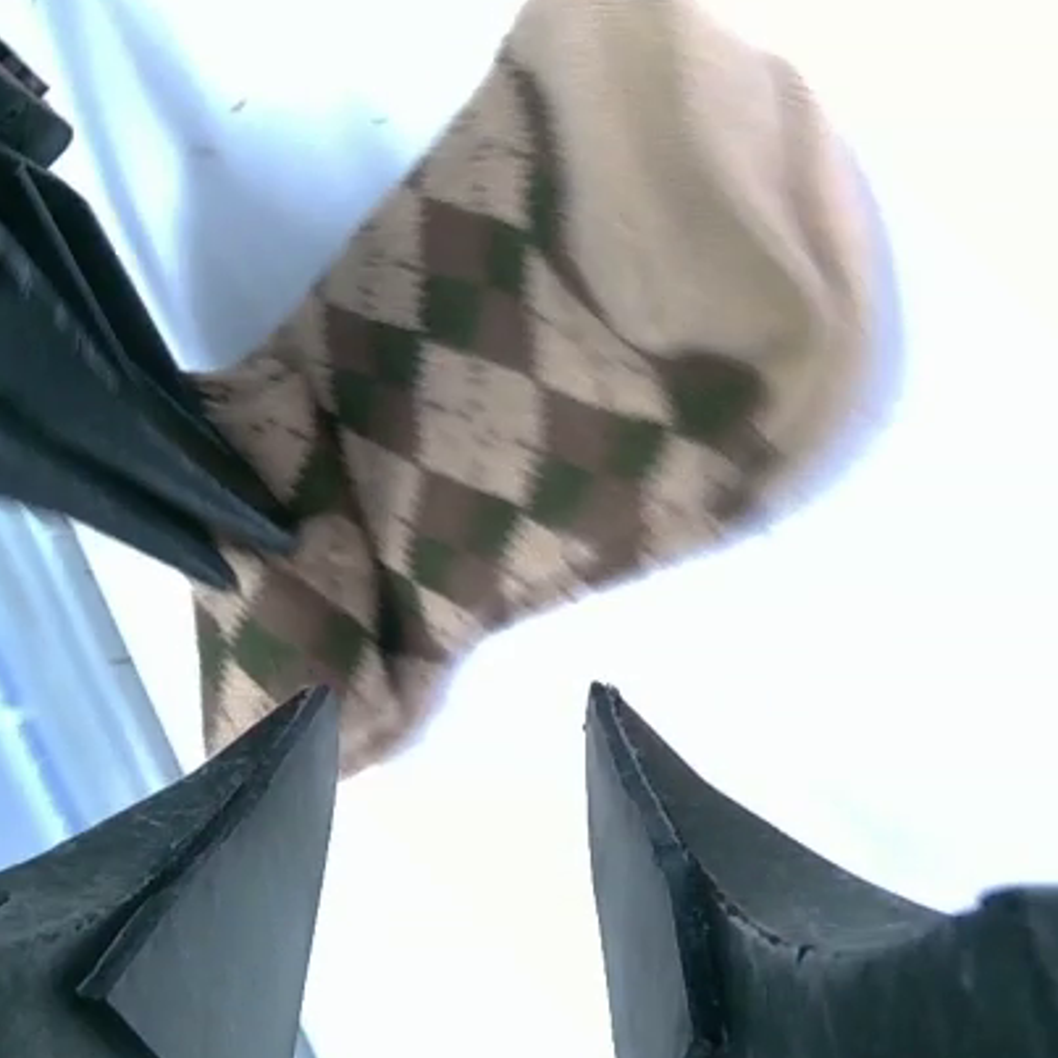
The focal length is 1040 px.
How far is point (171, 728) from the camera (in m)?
0.308
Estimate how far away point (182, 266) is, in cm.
23.3
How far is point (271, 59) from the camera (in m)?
0.198
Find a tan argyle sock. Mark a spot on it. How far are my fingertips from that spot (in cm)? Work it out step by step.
Where the fingertips would meet: pixel (457, 713), depth ~ 14.9 cm
Tan argyle sock: pixel (581, 355), depth ~ 17.3 cm
Forward = object depth - fingertip depth = 17.3 - 14.9 = 2.4 cm
Right of the fingertips ~ 2.0 cm
Down from the fingertips ~ -5.7 cm
Straight-line distance = sqrt(forward**2 + right**2 + down**2) = sqrt(2.4**2 + 2.0**2 + (-5.7)**2) = 6.5 cm
